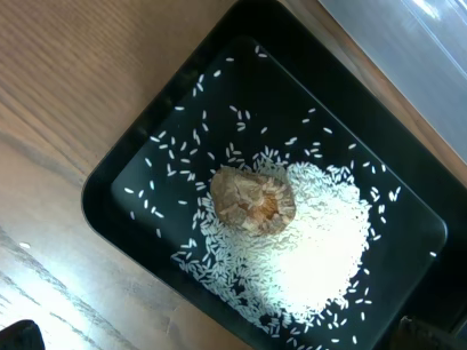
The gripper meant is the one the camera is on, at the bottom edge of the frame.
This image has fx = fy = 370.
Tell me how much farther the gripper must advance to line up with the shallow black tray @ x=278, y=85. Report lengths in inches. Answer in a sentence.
The shallow black tray lies ahead of the gripper tips, along the gripper axis, by 8.7 in.
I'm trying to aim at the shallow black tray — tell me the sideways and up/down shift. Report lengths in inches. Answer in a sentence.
The in-plane displacement between the gripper axis and the shallow black tray amounts to 1.8 in right and 1.2 in up.
